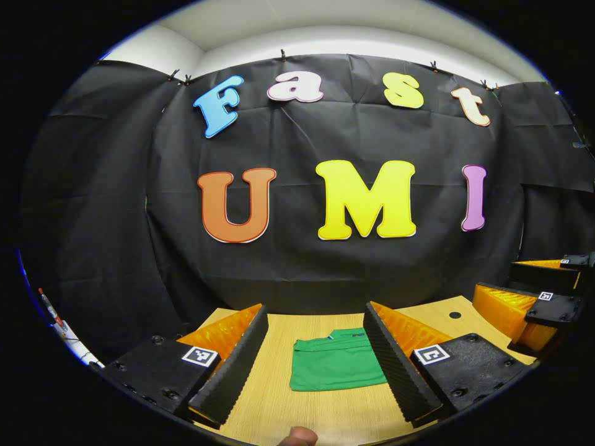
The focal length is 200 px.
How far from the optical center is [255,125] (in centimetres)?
50.8

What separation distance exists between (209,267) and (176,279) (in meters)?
0.151

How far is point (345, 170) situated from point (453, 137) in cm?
42.9

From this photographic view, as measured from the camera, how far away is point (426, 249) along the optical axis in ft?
1.612

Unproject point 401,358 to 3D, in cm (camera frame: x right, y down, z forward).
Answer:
(4.2, 6.6, 5.6)

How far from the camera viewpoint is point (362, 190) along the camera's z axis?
0.500m

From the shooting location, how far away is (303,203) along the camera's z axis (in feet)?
1.703

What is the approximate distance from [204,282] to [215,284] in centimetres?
3.9

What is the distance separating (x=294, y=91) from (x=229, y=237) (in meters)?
0.530

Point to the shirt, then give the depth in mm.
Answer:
(336, 368), 348 mm

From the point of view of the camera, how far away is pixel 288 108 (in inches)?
19.50

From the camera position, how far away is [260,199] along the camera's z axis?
0.526m

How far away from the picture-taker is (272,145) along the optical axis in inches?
19.96

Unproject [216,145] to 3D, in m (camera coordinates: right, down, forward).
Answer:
(-0.249, -0.262, 0.522)

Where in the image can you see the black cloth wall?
[110,204]

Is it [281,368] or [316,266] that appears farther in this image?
[316,266]

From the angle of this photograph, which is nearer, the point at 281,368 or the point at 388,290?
the point at 281,368

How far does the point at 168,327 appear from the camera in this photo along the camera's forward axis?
1.763 feet

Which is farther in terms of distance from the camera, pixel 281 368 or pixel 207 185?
pixel 207 185

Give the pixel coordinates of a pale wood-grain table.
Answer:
[302, 409]
